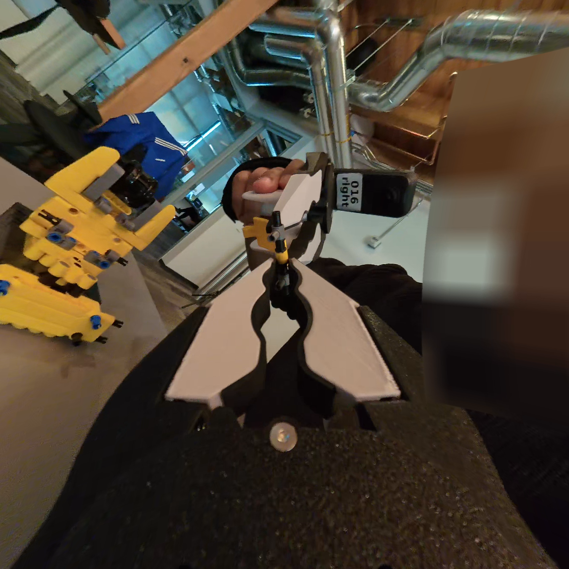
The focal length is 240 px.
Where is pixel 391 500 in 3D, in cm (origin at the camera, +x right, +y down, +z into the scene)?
(1.9, 3.9, 4.3)

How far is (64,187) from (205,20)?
2.81 metres

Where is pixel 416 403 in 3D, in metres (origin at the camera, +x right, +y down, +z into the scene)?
(0.034, 0.031, 0.062)

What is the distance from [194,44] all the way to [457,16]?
1898 mm

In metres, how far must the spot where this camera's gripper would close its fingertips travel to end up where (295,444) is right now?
0.11

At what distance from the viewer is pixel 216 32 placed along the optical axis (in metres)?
2.00

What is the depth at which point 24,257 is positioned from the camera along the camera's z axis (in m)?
0.15

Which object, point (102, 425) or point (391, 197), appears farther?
point (391, 197)

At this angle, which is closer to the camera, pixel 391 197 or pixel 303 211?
pixel 303 211

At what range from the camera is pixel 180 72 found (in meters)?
2.02

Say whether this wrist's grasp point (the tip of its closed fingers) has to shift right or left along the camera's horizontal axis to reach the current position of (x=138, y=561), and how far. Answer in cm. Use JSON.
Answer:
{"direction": "left", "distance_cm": 2.3}

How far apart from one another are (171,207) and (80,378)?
14.0 cm

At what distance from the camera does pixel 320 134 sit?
9.073ft

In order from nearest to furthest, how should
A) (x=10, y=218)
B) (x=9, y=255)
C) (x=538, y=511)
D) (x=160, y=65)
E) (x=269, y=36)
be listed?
(x=9, y=255) → (x=10, y=218) → (x=538, y=511) → (x=160, y=65) → (x=269, y=36)

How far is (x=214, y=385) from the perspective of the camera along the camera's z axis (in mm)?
66

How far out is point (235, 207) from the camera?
27.2 cm

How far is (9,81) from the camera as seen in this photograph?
3.21 m

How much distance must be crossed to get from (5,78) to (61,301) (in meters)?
5.35

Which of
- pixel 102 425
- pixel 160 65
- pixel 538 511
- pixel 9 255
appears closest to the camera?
pixel 102 425

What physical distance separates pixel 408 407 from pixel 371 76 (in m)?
3.78

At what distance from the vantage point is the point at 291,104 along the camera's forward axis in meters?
3.33

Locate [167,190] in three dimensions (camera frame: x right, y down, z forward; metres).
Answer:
(-0.958, -0.769, 1.957)

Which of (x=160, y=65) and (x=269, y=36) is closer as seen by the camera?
(x=160, y=65)

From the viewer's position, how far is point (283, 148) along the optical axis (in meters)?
4.46

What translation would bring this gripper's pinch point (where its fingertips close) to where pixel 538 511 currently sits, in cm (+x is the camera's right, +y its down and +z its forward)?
(20.7, 19.8, 4.1)

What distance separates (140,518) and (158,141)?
7.643ft

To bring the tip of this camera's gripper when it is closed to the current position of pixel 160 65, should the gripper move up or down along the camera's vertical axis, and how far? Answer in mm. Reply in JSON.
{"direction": "up", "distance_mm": 1758}
